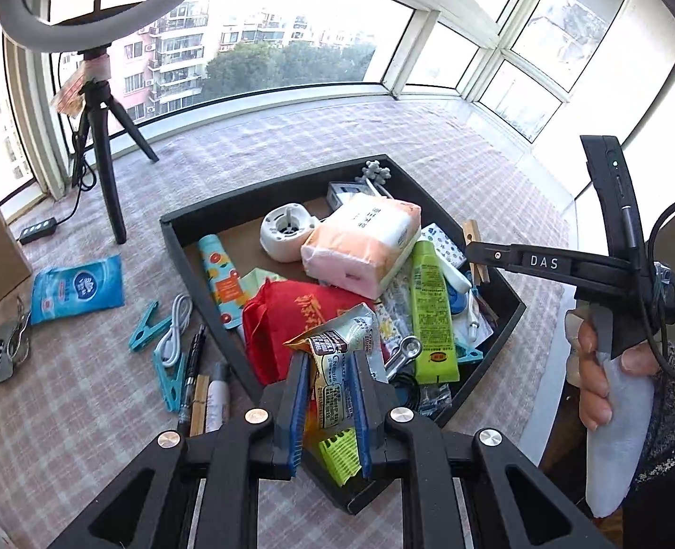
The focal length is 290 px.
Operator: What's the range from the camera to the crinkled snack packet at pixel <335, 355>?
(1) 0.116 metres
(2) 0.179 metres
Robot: (1) 0.116 metres
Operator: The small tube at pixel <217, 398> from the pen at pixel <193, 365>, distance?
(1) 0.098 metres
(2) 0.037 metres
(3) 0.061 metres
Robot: (2) 0.037 metres
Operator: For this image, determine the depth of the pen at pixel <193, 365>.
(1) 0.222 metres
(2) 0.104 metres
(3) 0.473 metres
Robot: (1) 0.222 metres
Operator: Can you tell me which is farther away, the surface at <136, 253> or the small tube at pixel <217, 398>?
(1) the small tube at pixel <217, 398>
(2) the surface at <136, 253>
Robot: (2) the surface at <136, 253>
